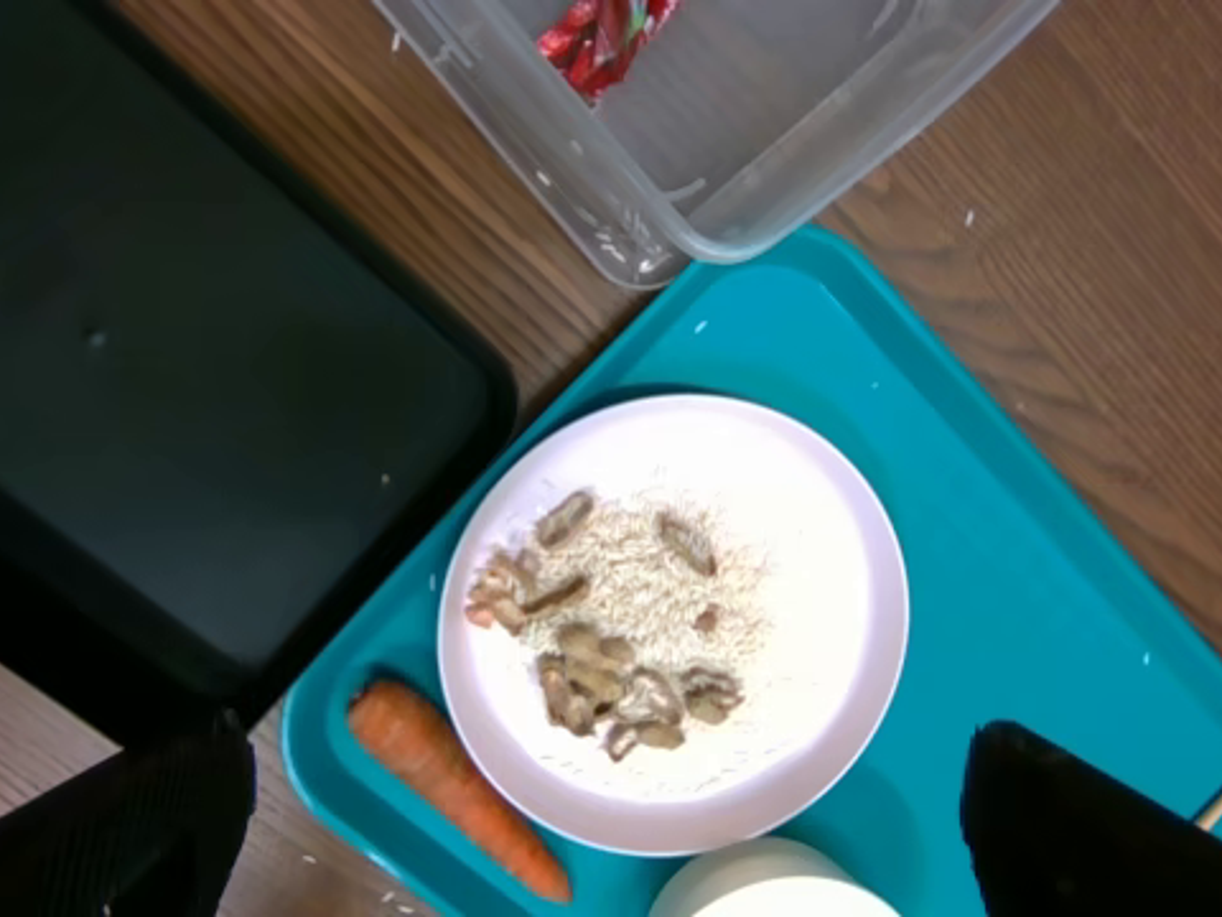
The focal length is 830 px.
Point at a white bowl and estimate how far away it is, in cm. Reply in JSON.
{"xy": [696, 444], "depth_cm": 32.6}
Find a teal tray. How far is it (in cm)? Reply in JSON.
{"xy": [1052, 645], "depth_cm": 36.8}
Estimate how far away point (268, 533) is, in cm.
31.3
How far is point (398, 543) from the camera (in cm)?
32.0
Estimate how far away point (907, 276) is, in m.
0.337
